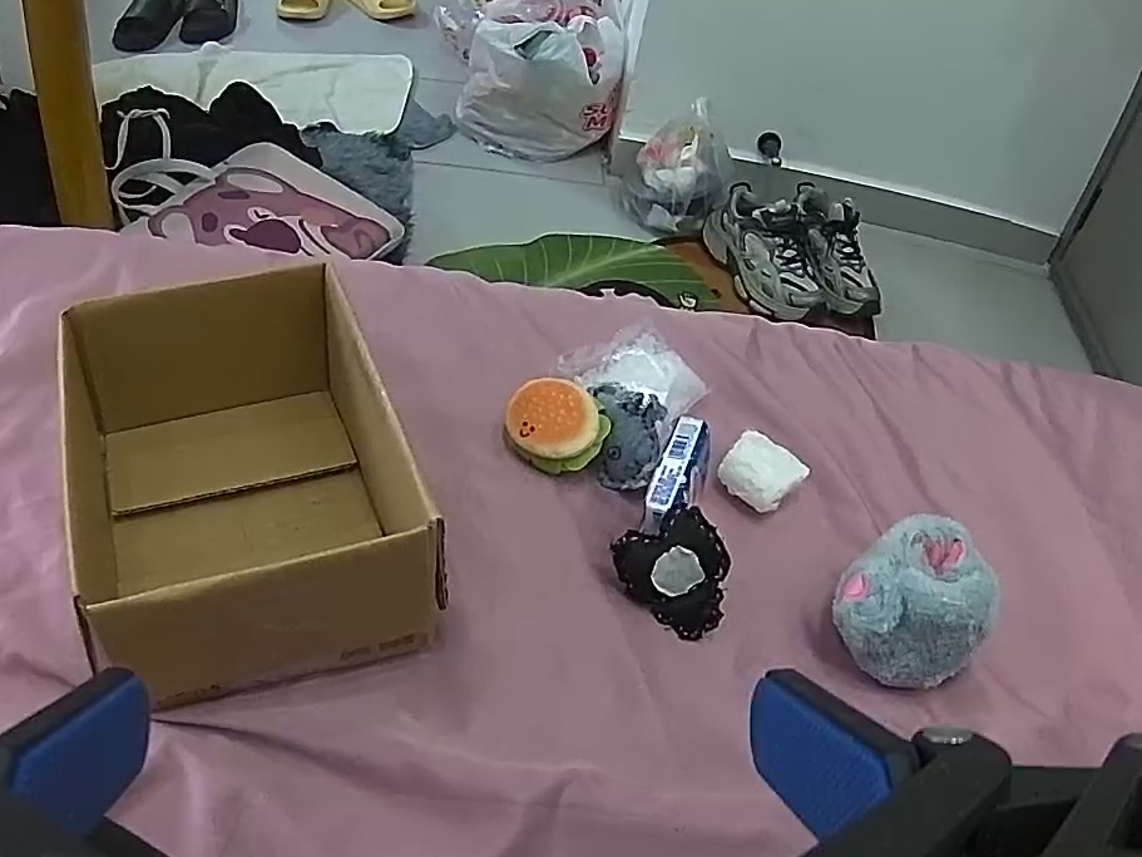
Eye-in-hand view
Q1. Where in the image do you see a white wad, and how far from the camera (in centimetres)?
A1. (761, 472), 50.7 cm

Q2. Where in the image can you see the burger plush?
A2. (554, 428)

